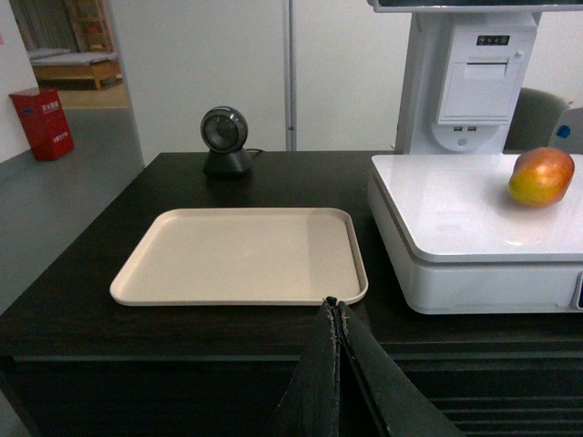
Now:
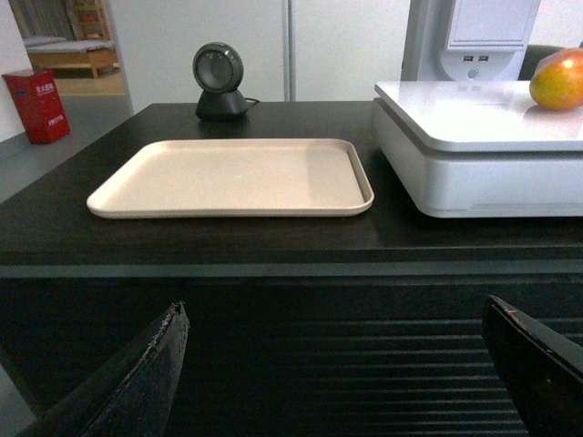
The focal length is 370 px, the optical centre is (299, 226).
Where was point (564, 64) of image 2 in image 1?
[537, 170]
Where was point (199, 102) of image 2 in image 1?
[207, 160]
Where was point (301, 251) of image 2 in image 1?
[303, 345]
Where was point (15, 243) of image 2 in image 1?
[49, 334]
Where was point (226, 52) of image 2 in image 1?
[231, 116]
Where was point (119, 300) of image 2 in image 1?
[141, 382]
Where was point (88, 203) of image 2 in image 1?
[112, 290]
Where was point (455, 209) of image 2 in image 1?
[439, 308]
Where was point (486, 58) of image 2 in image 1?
[475, 129]
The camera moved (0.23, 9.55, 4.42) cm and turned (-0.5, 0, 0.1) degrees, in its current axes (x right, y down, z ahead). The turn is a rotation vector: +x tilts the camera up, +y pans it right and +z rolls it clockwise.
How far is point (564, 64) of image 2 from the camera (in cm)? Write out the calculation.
Match in image 1: (537, 170)
Lens distortion: small
Corrected for the turn = (537, 170) rotated by (0.5, 0, -0.1) degrees = (537, 166)
Parallax in y = 166 - 64 = 102 px
Pixels from centre = 166 - 226 = -60 px
Depth = (focal length × move down - pixels from centre × move ahead) / parallax = (370 × 9.55 - (-60) × 4.42) / 102 = (3533.5 - (-265.2)) / 102 = 3798.7 / 102 = 37.2 cm
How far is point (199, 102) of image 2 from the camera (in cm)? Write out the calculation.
Match in image 1: (207, 160)
Lens distortion: small
Corrected for the turn = (207, 160) rotated by (0.5, 0, -0.1) degrees = (207, 157)
Parallax in y = 157 - 102 = 55 px
Pixels from centre = 157 - 226 = -69 px
Depth = (focal length × move down - pixels from centre × move ahead) / parallax = (370 × 9.55 - (-69) × 4.42) / 55 = (3533.5 - (-304.98)) / 55 = 3838.48 / 55 = 69.8 cm
